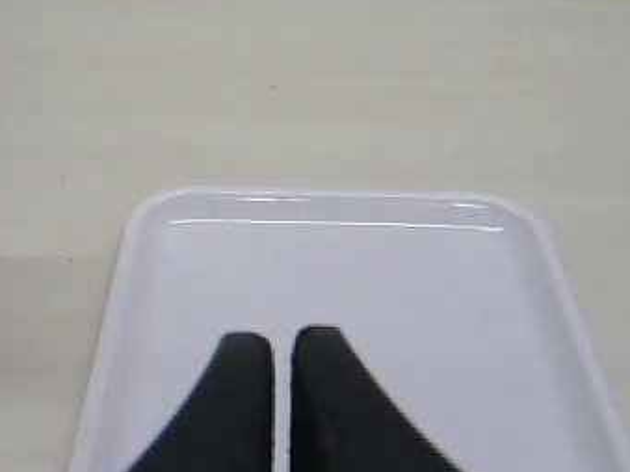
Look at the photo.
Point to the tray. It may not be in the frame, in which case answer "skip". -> (458,292)
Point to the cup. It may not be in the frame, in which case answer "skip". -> skip
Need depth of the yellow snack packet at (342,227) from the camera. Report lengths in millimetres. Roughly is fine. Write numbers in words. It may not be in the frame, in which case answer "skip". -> skip
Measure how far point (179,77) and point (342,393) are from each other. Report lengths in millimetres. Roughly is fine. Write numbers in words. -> four hundred eighty-four millimetres
